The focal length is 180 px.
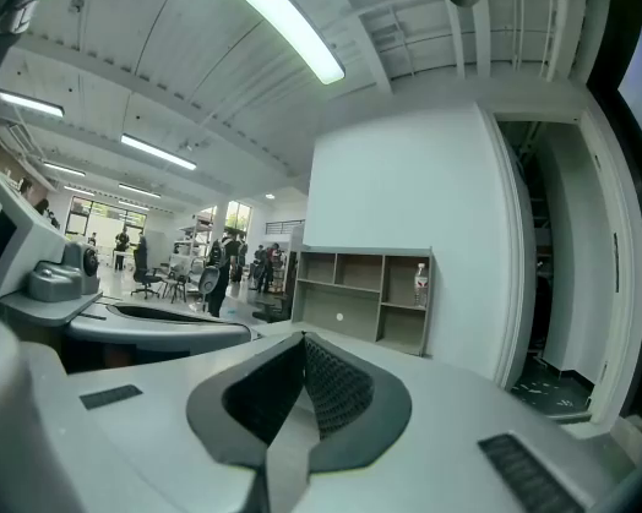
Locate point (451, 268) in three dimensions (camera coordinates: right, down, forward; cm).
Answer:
(72.0, 7.4, 92.2)

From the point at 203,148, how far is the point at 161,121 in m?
0.787

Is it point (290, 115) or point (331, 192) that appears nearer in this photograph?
point (331, 192)

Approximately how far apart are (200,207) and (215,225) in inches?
28.99

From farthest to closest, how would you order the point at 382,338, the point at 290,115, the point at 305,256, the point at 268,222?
the point at 268,222, the point at 290,115, the point at 305,256, the point at 382,338

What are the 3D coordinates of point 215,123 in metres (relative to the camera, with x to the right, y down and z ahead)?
(-1.324, -1.699, 1.791)

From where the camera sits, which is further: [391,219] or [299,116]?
[299,116]

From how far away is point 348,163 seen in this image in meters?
1.342

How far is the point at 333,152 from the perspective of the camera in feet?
4.692

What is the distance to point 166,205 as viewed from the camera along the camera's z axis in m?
3.644

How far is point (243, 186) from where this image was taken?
361.9 cm

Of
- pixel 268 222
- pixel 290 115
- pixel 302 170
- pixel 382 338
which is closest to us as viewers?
pixel 382 338

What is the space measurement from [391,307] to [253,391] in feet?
3.586

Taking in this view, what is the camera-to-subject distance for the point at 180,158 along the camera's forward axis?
2010mm

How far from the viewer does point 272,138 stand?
222.0cm

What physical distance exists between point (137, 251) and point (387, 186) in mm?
4579

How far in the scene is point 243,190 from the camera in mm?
3607

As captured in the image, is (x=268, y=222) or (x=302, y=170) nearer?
(x=302, y=170)

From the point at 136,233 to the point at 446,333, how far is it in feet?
19.261

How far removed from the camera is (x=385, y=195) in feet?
3.823

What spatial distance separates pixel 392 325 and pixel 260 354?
109.8 cm

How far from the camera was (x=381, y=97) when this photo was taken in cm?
124.7

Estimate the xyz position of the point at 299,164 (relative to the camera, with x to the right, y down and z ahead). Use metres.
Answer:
(-0.343, -1.538, 2.863)
